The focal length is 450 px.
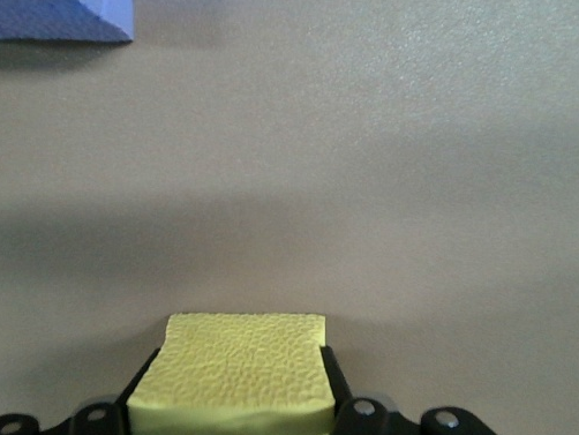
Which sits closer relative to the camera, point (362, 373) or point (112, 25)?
point (112, 25)

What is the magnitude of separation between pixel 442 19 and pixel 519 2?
0.03m

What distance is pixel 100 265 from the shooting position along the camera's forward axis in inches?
6.52

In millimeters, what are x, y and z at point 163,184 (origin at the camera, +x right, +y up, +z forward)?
(-46, 12, 160)

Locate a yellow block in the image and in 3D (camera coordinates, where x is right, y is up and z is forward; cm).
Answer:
(233, 380), at (-1.5, -4.5, 12.3)

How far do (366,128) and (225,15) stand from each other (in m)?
0.06

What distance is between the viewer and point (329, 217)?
0.16m

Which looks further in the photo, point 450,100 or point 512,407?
point 512,407

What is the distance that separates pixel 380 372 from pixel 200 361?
76 millimetres

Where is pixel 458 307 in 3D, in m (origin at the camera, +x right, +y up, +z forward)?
(0.063, -0.034, 0.170)

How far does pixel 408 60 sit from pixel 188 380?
12.4 cm

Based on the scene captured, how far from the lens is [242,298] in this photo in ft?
0.55

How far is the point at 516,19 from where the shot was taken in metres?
0.15

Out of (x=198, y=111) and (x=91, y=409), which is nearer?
(x=91, y=409)

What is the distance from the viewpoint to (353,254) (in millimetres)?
166

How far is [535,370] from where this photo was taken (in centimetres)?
17.4

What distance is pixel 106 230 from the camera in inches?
6.43

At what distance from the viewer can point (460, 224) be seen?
0.16 m
